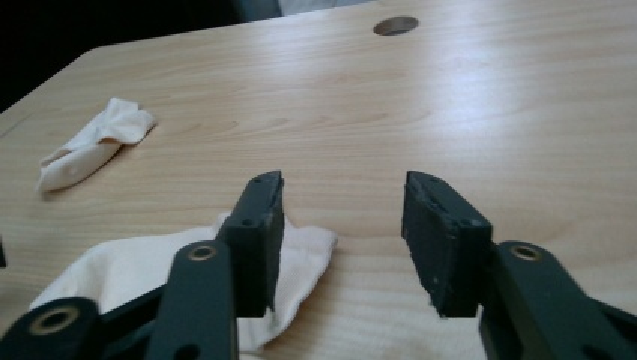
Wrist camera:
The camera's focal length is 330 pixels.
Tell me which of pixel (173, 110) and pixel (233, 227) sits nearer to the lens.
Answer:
Pixel (233, 227)
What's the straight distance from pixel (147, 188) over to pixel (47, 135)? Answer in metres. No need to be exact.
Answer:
About 0.22m
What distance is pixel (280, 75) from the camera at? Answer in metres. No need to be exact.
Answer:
About 0.34m
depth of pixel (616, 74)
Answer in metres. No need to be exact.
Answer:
About 0.23m
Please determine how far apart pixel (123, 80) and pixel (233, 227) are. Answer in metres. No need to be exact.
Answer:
About 0.47m
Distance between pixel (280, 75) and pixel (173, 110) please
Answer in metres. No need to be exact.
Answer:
About 0.12m
